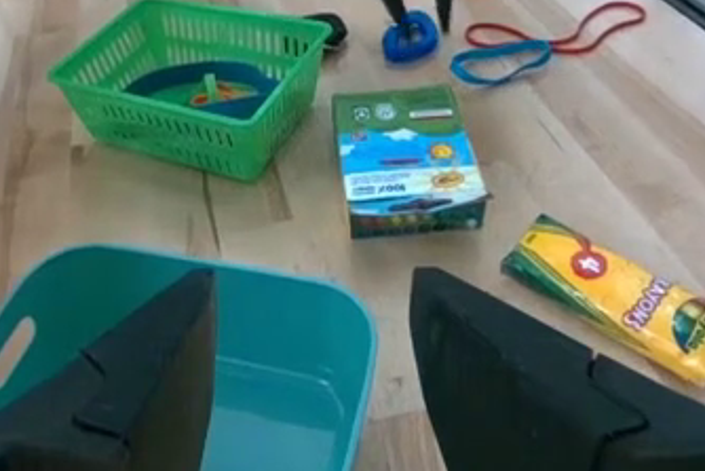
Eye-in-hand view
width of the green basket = 6 in.
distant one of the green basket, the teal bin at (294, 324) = The green basket.
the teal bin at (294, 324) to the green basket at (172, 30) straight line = 11 in.
